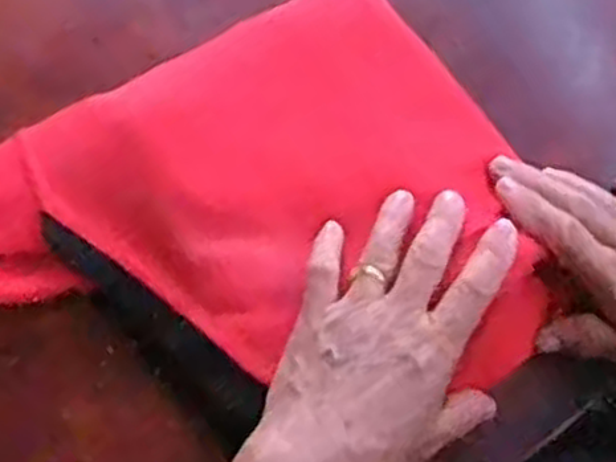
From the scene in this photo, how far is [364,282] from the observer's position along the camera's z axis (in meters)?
0.442

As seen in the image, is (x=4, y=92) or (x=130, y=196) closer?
(x=130, y=196)

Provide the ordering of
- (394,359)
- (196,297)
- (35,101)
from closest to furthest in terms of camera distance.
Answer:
1. (394,359)
2. (196,297)
3. (35,101)

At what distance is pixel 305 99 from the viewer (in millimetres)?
498

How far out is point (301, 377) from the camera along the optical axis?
415mm

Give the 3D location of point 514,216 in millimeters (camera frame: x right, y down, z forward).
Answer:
(105, -7, 470)

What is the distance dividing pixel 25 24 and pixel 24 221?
146mm

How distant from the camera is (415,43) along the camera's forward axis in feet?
1.686

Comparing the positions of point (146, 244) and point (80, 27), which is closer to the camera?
point (146, 244)

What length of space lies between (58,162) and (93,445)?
0.147 meters

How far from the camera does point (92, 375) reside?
468mm

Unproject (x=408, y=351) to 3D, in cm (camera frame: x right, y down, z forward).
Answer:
(4.5, 5.4, 41.9)

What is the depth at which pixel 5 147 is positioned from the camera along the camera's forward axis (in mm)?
495

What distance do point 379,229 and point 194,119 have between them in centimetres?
11.6

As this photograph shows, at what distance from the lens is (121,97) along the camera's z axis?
49.2 centimetres

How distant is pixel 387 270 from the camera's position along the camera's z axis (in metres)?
0.447

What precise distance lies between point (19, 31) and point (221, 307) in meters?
0.228

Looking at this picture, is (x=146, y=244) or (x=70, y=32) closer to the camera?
(x=146, y=244)

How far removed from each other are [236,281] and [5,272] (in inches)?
4.66

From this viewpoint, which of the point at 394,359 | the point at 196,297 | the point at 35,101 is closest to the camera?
the point at 394,359

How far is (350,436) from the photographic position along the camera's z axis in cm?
39.4

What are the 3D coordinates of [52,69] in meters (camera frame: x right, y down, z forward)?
(-0.151, -0.096, 0.551)

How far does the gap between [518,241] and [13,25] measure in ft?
1.062
